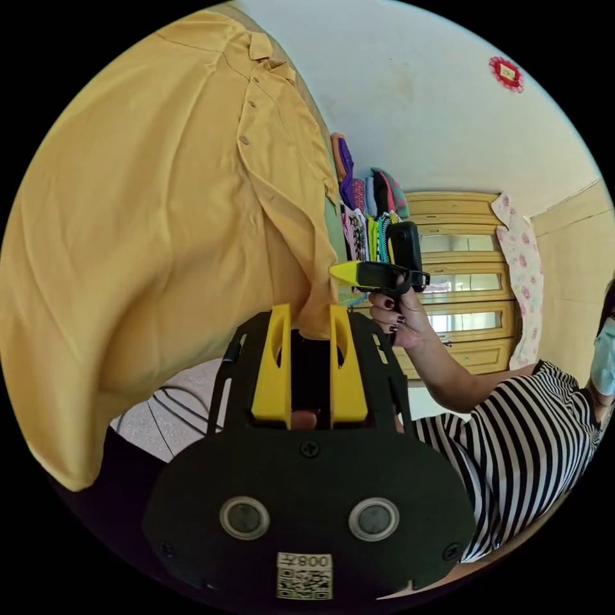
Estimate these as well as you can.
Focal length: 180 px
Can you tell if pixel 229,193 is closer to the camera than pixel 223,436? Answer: no
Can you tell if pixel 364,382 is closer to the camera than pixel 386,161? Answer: yes
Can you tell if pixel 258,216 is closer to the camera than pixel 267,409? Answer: no
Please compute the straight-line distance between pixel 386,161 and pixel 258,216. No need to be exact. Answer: 1.73 metres
